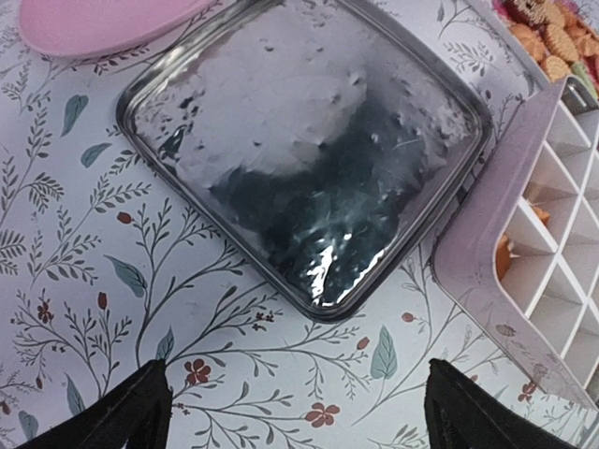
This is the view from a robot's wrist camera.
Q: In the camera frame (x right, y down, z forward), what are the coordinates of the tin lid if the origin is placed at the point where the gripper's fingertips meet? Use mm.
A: (2, -109, 87)
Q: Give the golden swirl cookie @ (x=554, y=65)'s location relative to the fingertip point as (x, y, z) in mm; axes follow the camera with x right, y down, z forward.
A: (236, -193, 109)
